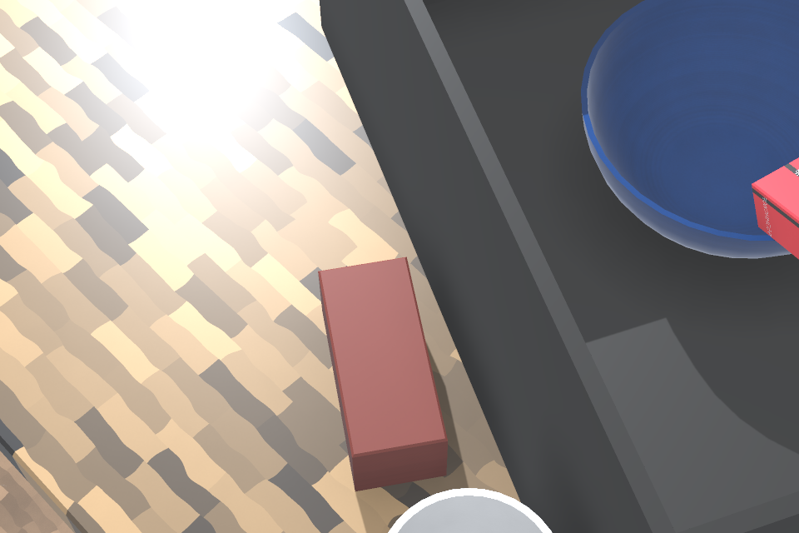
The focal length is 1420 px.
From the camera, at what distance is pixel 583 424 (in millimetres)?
507

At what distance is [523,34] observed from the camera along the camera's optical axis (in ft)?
2.611

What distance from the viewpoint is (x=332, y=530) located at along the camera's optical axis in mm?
645

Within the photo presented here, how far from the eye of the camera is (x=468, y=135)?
55.0 cm

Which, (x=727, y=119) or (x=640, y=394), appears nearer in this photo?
(x=640, y=394)

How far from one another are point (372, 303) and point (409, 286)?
19mm

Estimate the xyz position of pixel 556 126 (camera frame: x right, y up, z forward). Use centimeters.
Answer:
(8.4, 7.5, 76.2)

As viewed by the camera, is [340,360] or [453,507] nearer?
[453,507]

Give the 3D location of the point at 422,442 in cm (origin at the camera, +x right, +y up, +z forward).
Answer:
(1.0, -7.7, 62.5)

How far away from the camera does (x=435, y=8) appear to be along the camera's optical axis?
80.7 cm

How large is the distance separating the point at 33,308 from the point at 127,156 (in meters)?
0.100

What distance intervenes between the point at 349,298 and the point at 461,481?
0.325ft

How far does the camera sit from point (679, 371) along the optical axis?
0.683 metres

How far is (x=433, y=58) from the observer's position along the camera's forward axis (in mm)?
570

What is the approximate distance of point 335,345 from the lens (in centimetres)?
65.1

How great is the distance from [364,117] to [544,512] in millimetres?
247

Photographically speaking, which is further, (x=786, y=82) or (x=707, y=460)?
(x=786, y=82)
